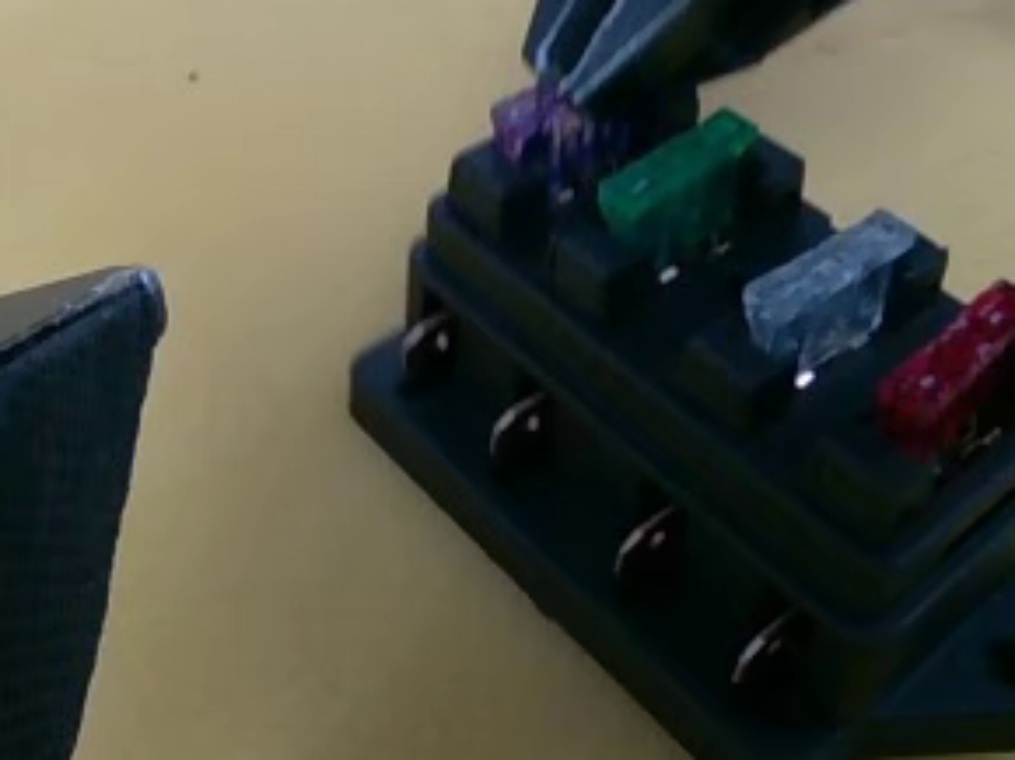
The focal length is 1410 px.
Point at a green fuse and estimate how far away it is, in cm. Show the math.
Location: (666, 204)
Edge pixels: (662, 145), (716, 235)
Size in pixels = √((716 − 662)² + (235 − 145)²) = 105 px
True size ≈ 1.0 cm
Depth = focal length × true size ÷ size in pixels = 1410 × 1.0 ÷ 105 = 13.4 cm
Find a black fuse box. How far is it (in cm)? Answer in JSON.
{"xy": [806, 593], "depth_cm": 12.0}
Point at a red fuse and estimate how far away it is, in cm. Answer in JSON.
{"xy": [932, 397], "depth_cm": 11.6}
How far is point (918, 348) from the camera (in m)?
0.123
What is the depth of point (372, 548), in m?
0.144
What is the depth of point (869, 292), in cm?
12.4
